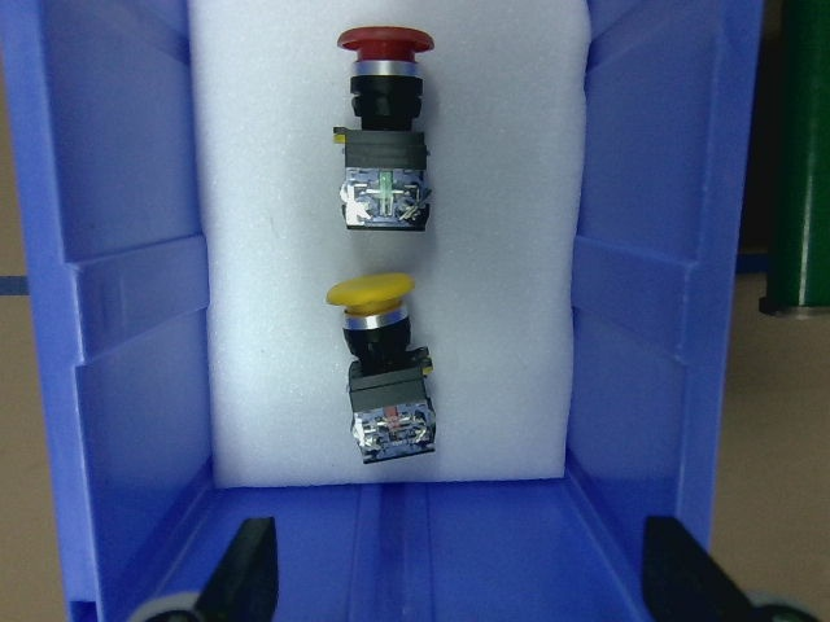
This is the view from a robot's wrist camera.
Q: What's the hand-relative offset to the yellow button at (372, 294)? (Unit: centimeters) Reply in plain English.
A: 3.2cm to the left, 5.5cm up and 9.4cm forward in the gripper frame.
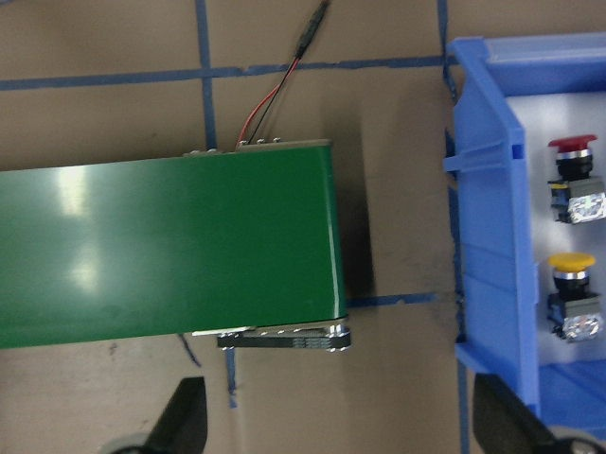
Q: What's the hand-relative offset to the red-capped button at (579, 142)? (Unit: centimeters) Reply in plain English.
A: 22.9cm to the right, 10.7cm up and 23.9cm forward in the gripper frame.
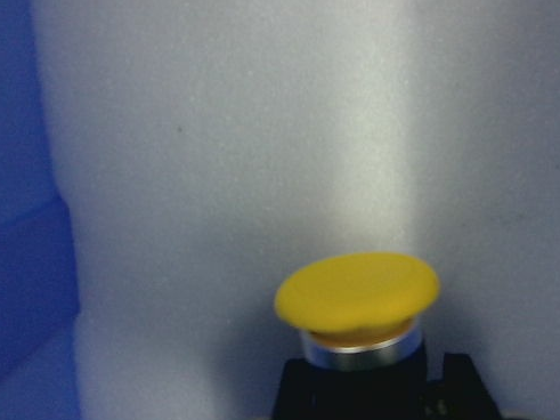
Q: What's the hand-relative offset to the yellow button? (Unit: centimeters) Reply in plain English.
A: 0.7cm to the left, 3.7cm up and 3.0cm back in the gripper frame.
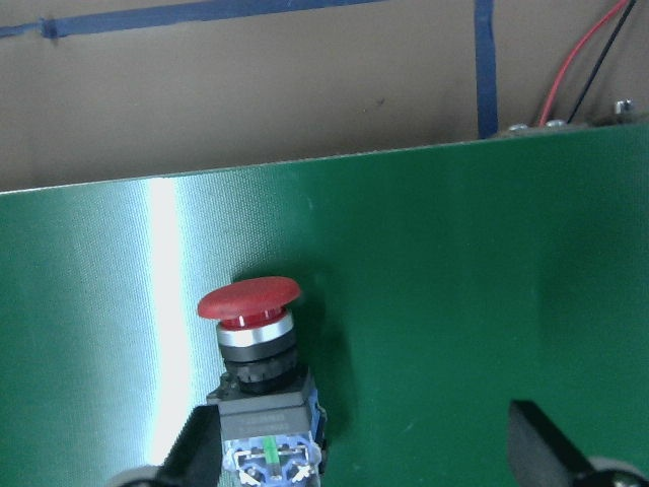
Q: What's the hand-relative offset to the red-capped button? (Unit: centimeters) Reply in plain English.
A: 4.0cm to the left, 3.4cm up and 1.7cm forward in the gripper frame.
